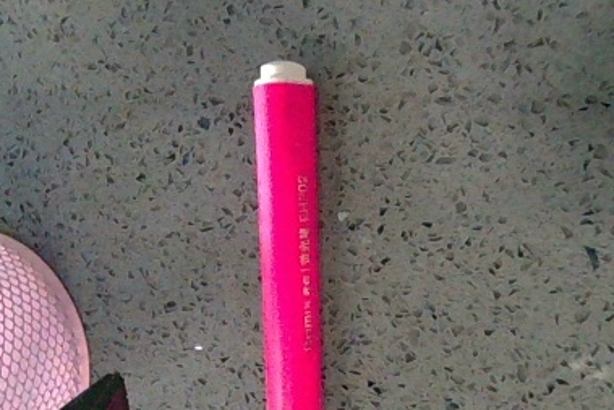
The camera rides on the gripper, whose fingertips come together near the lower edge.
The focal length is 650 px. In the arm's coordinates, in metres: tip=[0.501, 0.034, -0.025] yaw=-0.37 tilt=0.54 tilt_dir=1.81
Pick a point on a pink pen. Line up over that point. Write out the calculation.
Pink pen: at (284, 89)
Where the gripper would land: (448, 316)
Error right in the image ~ -0.039 m
Error up in the image ~ 0.057 m
Image right, in the arm's axes = (cos(yaw), sin(yaw)) = (cos(-0.37), sin(-0.37)) = (0.932, -0.362)
Image up, in the arm's axes = (-sin(yaw), cos(yaw)) = (0.362, 0.932)
Move = error right * image right + error up * image up = -0.039 * (0.932, -0.362) + 0.057 * (0.362, 0.932) = (-0.016, 0.067) m
New position = tip + move = (0.501, 0.034) + (-0.016, 0.067) = (0.485, 0.101) m
Distance to move = sqrt((-0.016)**2 + 0.067**2) = 0.069 m
Lined up before the move (within 0.02 m)? 0.069 >= 0.02, so no
